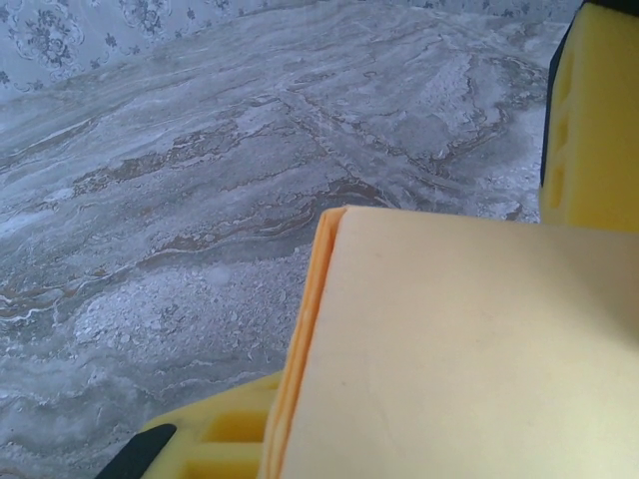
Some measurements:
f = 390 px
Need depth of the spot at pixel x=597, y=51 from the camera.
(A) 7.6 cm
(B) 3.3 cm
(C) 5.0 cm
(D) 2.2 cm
A
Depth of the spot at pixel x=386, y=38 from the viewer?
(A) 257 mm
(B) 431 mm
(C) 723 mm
B
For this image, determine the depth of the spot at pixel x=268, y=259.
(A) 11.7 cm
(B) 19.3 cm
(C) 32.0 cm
B
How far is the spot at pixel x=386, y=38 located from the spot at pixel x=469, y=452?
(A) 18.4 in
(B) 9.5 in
A
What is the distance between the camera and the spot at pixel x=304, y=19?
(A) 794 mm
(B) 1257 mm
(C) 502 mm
C
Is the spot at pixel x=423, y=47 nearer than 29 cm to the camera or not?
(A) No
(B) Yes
A
